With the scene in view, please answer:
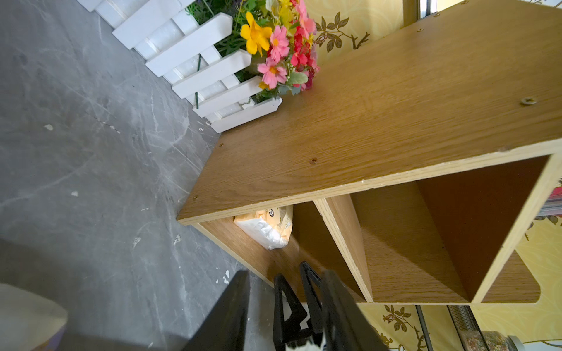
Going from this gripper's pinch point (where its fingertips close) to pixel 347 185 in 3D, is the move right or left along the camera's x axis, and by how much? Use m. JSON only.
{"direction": "right", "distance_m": 0.052}

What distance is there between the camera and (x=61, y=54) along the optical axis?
16.3 centimetres

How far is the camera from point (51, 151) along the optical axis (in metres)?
0.146

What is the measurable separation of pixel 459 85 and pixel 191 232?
0.310 meters

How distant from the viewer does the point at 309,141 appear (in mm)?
214

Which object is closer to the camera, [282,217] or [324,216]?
[324,216]

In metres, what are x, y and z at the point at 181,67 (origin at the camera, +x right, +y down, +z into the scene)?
(-0.124, -0.119, 0.242)

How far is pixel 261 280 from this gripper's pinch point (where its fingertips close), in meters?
0.289

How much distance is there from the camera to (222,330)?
61 mm

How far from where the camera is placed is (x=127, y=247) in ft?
0.582

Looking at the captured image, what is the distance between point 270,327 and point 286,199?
28.7cm

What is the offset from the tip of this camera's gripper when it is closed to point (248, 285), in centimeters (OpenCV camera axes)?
(-1.7, 0.3, 0.2)

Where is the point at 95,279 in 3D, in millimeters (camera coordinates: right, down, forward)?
(-147, 80, 153)

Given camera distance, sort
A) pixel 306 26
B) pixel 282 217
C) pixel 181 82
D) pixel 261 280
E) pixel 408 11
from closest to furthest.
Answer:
pixel 306 26
pixel 181 82
pixel 282 217
pixel 261 280
pixel 408 11

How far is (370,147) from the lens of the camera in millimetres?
170

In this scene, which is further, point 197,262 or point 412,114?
point 197,262

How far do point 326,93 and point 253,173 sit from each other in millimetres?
143

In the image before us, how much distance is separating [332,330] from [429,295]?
36.1 cm

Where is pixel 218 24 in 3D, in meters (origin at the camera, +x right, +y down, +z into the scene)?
(-0.065, -0.139, 0.199)

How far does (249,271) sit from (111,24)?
1.130 feet

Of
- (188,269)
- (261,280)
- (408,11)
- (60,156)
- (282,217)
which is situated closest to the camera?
(60,156)

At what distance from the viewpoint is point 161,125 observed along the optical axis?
236 millimetres

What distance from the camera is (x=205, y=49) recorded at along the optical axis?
222 mm

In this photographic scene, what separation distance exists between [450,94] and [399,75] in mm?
63

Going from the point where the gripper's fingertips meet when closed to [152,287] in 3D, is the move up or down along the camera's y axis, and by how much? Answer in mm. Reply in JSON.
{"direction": "down", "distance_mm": 55}

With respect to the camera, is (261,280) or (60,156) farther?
(261,280)

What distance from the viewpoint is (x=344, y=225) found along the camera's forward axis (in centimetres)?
24.0
